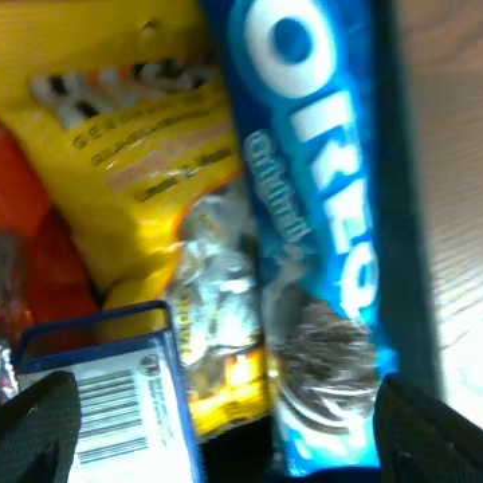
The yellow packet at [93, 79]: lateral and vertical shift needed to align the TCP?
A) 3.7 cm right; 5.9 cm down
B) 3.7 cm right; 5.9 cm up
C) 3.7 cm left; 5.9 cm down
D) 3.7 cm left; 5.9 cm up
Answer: D
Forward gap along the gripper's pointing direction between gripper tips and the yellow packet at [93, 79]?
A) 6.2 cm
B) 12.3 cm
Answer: A
